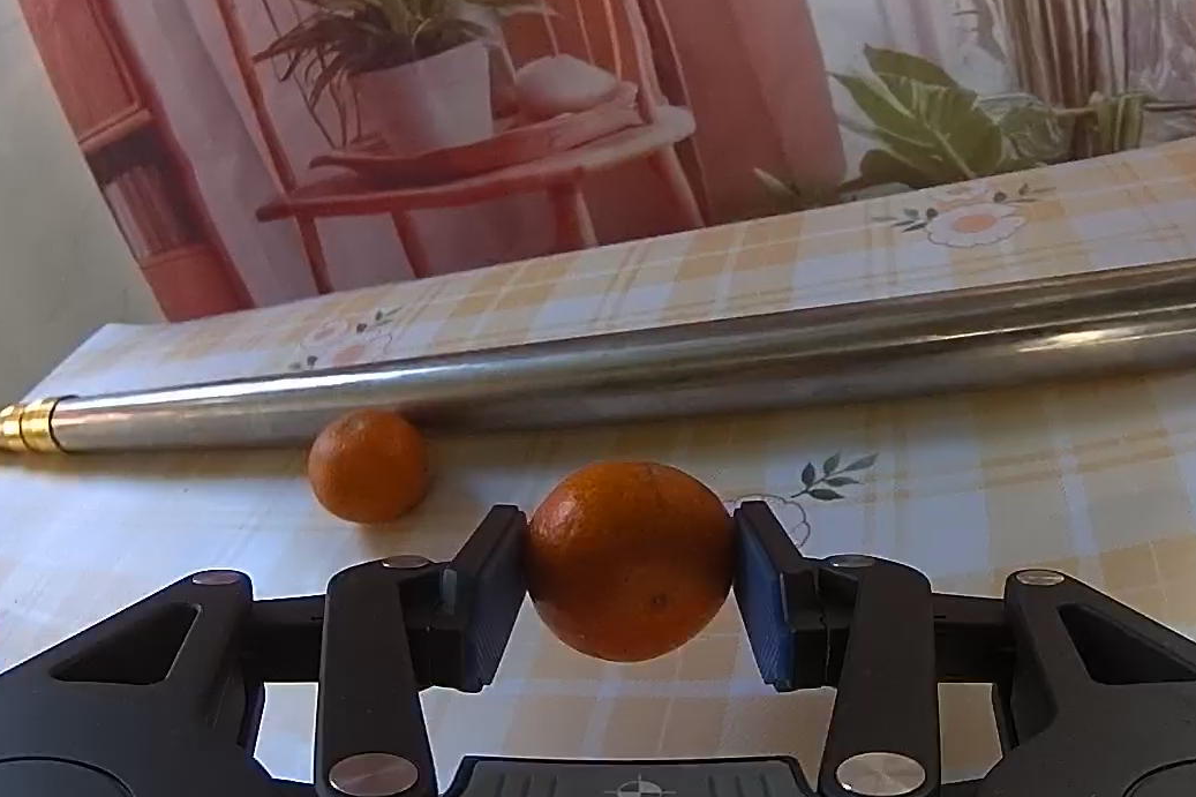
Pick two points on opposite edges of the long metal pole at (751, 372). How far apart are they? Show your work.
True size ≈ 2.6 cm
Endpoints: (745, 317), (756, 411)
Size in pixels = √((756 - 745)² + (411 - 317)²) = 95 px
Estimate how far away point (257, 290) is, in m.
0.910
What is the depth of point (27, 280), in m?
1.094
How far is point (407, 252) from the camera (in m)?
0.822
